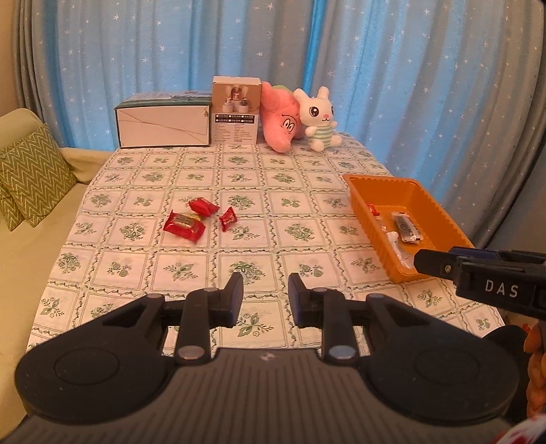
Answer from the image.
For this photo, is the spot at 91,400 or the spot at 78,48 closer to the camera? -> the spot at 91,400
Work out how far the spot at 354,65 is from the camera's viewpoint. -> 77.1 cm
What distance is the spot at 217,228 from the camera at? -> 45.6 cm
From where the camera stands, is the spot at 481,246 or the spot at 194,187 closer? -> the spot at 194,187
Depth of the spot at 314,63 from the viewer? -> 77.9 cm
